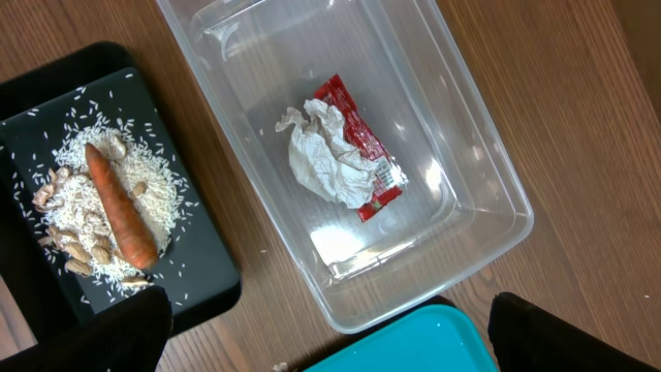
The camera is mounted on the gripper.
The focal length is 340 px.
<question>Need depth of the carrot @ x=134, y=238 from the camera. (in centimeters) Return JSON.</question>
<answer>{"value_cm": 31.4}</answer>
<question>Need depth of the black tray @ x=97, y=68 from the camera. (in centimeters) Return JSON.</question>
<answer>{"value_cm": 32.0}</answer>
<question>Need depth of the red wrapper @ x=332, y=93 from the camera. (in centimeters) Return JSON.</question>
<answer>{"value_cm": 30.4}</answer>
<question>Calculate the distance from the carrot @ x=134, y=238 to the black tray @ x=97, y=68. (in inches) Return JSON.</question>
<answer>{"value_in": 6.6}</answer>
